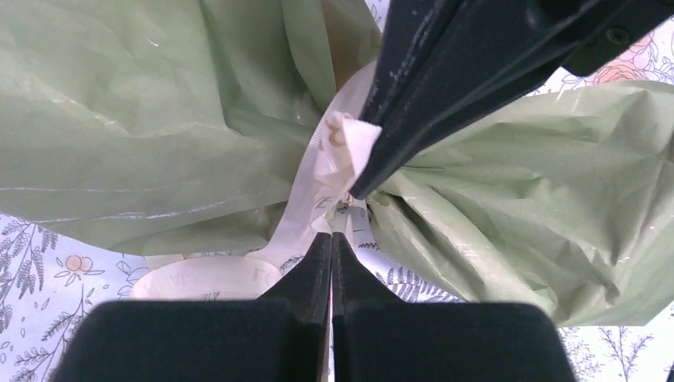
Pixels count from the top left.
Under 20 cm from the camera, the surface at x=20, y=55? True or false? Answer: true
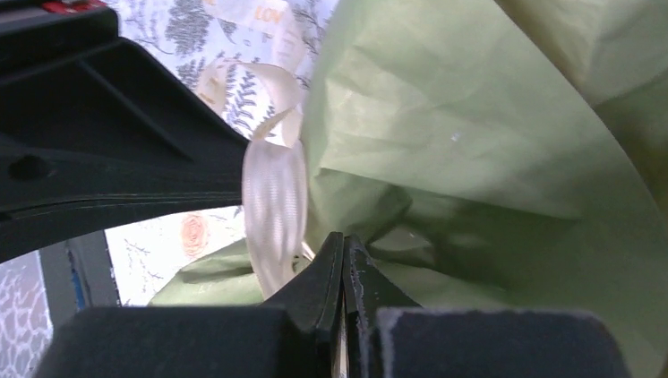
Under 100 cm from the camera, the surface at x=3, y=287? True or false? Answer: true
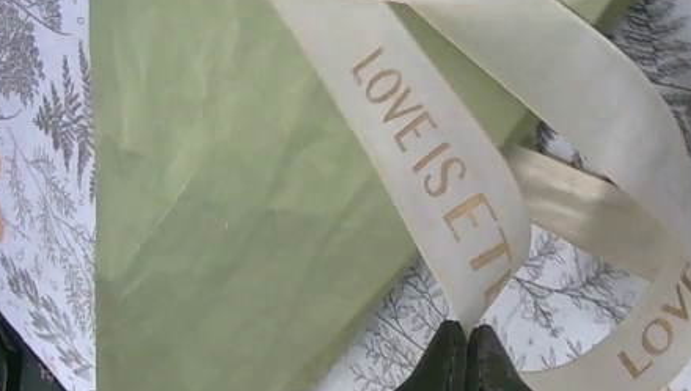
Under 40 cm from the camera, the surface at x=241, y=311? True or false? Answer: true
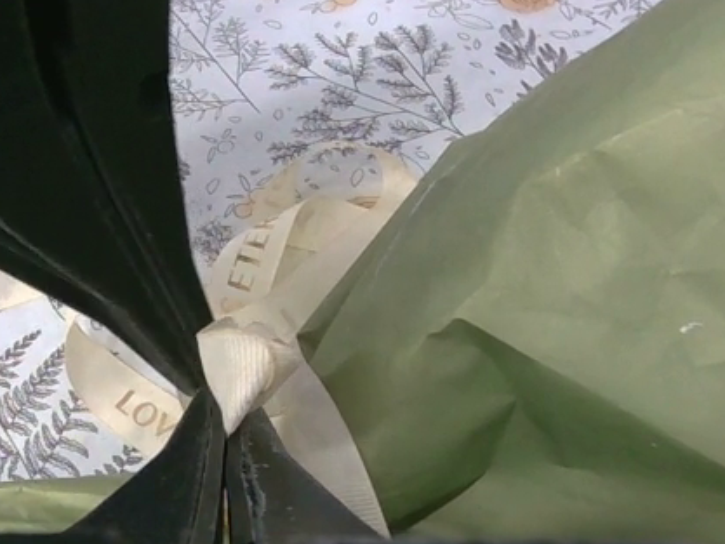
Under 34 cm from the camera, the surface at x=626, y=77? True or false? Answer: true
